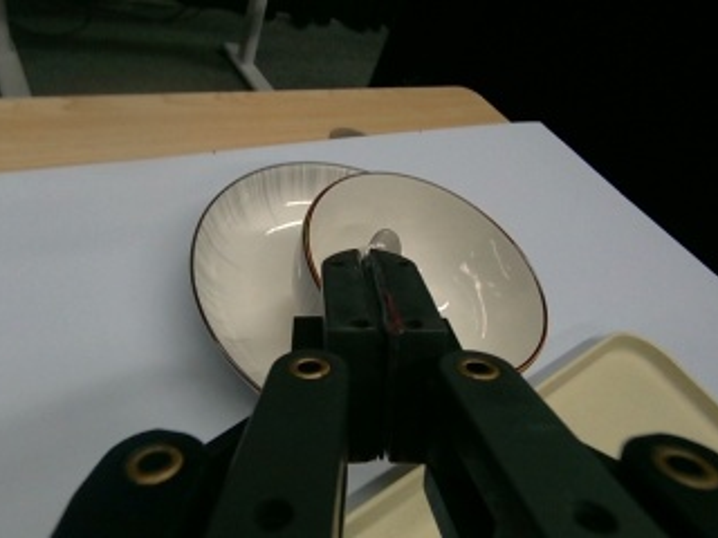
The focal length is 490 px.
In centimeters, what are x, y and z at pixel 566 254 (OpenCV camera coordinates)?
(16.1, -1.1, 39.5)

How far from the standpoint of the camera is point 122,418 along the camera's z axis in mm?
191

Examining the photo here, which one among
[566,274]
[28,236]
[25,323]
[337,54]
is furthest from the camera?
[337,54]

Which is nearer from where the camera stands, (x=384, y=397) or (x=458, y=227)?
(x=384, y=397)

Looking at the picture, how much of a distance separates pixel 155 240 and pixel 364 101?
0.30 meters

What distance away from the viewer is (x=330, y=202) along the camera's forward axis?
22.0 cm

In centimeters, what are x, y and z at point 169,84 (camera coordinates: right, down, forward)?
(-59.7, -58.4, 147.5)

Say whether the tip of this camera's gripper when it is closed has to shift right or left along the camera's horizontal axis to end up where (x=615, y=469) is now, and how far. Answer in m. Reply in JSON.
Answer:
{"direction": "right", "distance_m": 0.031}

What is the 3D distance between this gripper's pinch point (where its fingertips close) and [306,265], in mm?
78

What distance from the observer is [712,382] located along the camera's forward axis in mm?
357

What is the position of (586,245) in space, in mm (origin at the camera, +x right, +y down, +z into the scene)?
(185, -19, 414)

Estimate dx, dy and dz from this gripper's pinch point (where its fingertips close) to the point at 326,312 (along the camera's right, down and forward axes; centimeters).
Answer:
(-0.6, 0.1, -2.6)

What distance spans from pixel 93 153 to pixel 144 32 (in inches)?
63.37

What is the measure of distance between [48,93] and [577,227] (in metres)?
1.39

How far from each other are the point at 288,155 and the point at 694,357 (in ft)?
1.06

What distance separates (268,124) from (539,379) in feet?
0.92

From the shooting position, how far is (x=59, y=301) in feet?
0.70

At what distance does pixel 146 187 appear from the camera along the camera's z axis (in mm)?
278

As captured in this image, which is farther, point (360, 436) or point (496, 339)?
point (496, 339)

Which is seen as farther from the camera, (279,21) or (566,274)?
(279,21)

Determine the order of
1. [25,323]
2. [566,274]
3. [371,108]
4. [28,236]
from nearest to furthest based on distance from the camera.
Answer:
[25,323] → [28,236] → [566,274] → [371,108]

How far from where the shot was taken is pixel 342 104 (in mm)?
467

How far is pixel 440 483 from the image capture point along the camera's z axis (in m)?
0.07

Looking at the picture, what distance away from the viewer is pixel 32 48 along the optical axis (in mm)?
1336

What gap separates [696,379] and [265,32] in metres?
1.95

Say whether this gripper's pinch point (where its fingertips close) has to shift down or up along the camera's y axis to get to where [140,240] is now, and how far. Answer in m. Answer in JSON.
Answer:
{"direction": "up", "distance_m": 0.022}

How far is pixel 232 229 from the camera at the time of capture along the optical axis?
10.17 inches
